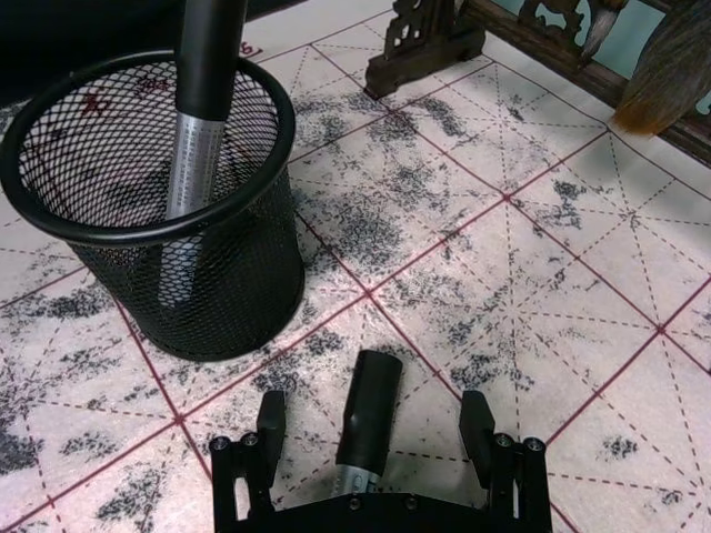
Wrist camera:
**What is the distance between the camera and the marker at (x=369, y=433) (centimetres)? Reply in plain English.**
In camera coordinates, the marker at (x=369, y=433) has a depth of 16.2 centimetres.

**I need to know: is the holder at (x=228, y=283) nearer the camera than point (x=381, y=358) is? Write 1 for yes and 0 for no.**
1

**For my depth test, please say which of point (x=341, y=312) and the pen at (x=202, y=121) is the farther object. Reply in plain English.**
Seen from the camera, of point (x=341, y=312) and the pen at (x=202, y=121) the further one is point (x=341, y=312).

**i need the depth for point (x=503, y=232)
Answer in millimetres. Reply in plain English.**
Point (x=503, y=232) is at a depth of 234 millimetres.

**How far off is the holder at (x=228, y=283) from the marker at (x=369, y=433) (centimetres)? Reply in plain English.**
The Euclidean distance from the marker at (x=369, y=433) to the holder at (x=228, y=283) measures 7.6 centimetres.

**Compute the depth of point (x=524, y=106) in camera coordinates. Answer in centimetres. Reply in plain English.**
Point (x=524, y=106) appears at a camera distance of 29.3 centimetres.

